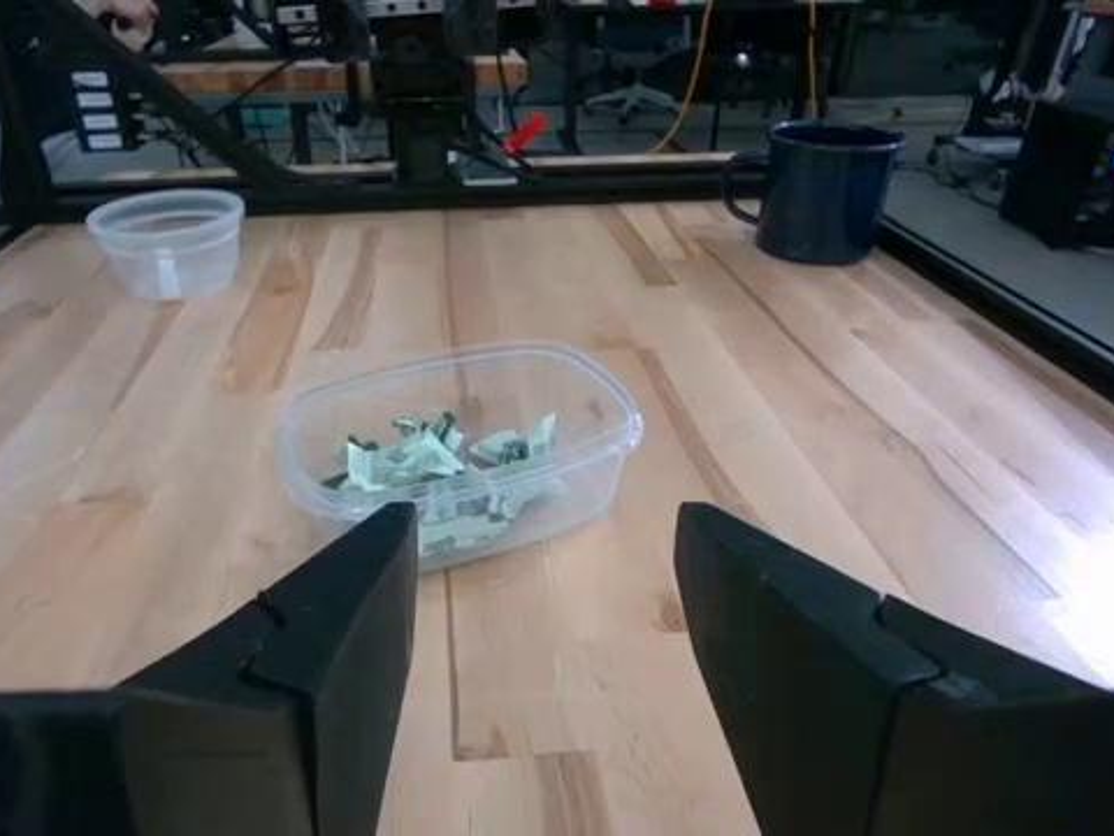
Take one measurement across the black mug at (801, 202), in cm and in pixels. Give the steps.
True span ≈ 11.0 cm
Opposite edges: (787, 260), (821, 124)
Apparent span = √((821 - 787)² + (260 - 124)²) = 140 px
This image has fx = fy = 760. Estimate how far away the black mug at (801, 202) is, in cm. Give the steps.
Distance = focal length × true span / apparent span = 760 × 11.0 / 140 = 59.7 cm
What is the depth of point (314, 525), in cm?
32.5
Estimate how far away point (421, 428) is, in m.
0.34
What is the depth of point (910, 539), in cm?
31.2
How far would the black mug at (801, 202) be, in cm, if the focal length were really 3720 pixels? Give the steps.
Distance = focal length × true span / apparent span = 3720 × 11.0 / 140 = 292.3 cm
